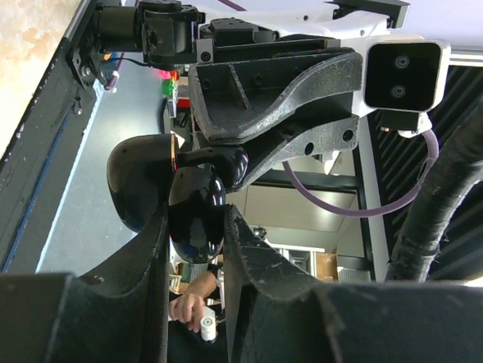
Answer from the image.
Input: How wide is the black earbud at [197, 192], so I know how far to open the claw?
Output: 0.8 in
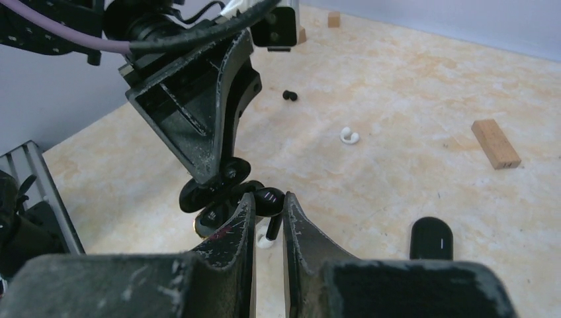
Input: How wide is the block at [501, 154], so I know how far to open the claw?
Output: 1.3 in
